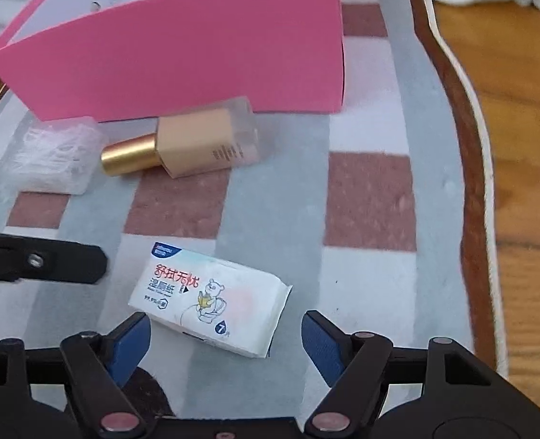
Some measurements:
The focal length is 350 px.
Check: the spot at [489, 34] nearer than 100 millimeters to camera?
nope
How far into the scene is the spot at [129, 269], counting from the camera in mm? Number only.
216
I want the one farther from the camera, the spot at [147, 71] or the spot at [429, 269].
spot at [147, 71]
how far between the spot at [76, 157] and the spot at [129, 269]
(Unit: mm) Number only.
100
Depth of the spot at [423, 127] from the viewer in mm? Number only.
236
how far apart the spot at [489, 34] and the spot at [423, 127]
(Unit: mm) Number only.
187
